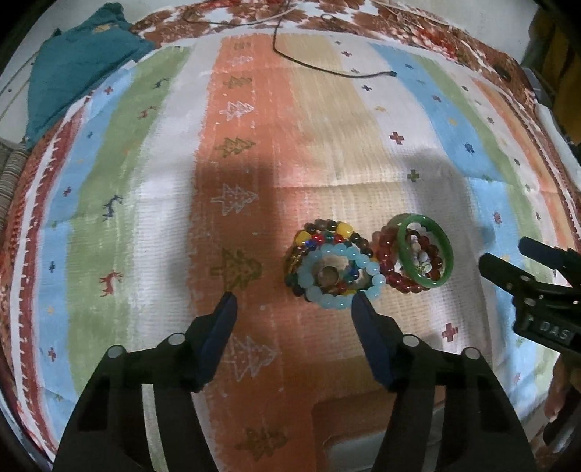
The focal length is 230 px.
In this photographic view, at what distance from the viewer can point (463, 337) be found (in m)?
0.163

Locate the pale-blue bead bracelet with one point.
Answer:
(340, 277)

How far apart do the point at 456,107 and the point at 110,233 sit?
1.861 feet

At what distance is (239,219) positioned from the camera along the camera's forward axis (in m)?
0.195

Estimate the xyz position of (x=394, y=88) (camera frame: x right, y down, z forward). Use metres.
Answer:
(0.167, -0.241, 0.282)

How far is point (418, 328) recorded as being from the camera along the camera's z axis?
170 millimetres

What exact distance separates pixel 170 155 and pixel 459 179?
13.62 inches

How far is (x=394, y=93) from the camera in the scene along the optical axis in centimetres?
27.5

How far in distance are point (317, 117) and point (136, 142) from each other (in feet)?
0.758

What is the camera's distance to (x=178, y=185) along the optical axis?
0.660 ft

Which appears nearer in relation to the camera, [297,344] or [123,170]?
[297,344]

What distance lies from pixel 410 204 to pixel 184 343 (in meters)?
0.227

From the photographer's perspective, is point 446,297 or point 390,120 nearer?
point 446,297

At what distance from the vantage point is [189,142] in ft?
0.728

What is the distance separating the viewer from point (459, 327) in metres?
0.167

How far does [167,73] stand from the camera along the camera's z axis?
0.913 feet

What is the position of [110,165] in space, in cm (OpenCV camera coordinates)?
(-23.1, -9.1, 21.1)

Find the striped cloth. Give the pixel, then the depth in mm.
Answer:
(328, 152), 226 mm

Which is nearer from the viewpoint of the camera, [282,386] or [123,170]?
[282,386]
